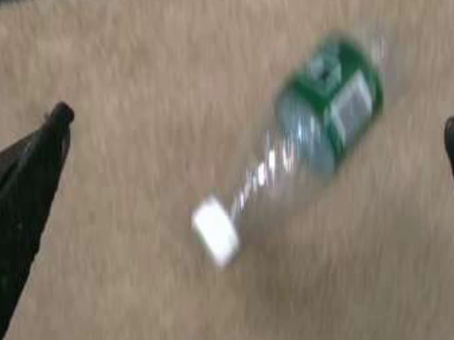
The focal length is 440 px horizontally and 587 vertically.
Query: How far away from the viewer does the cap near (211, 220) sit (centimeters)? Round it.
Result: 28
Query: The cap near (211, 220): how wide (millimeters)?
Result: 21
